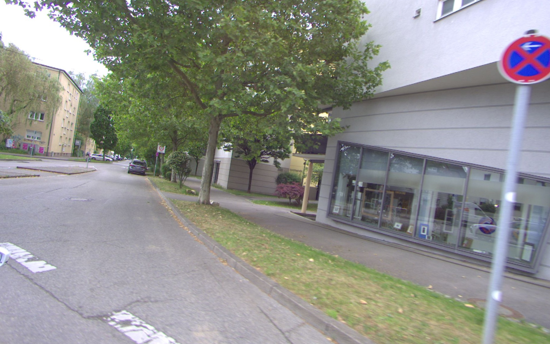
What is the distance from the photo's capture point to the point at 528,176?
7.58m

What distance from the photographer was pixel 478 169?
836 centimetres

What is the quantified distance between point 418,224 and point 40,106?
4669 centimetres

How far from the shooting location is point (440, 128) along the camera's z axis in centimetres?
959

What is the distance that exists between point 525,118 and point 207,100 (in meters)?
6.91

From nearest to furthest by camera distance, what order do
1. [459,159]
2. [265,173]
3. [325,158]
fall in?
[459,159] → [325,158] → [265,173]

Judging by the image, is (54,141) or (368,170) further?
(54,141)

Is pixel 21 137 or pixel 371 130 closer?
pixel 371 130

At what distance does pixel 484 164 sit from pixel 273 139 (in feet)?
26.5

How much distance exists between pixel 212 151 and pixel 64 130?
5390 cm

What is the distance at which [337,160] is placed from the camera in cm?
1248

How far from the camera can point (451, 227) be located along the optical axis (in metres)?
11.3

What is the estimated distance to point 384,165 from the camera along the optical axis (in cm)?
1095

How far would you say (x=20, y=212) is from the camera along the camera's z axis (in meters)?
6.51

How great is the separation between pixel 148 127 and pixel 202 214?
12328 millimetres

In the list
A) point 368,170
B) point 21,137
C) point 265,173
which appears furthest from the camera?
point 21,137

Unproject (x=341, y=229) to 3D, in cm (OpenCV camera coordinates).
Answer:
(286, 235, 1211)

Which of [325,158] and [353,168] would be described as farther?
[325,158]

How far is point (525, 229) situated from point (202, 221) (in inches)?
353

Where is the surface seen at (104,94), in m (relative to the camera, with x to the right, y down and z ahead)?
(-11.90, -5.15, 20.14)

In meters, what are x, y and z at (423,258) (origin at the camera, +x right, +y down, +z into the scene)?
(4.31, 2.40, 8.16)

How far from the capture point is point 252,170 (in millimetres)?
25954

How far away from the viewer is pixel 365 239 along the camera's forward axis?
406 inches
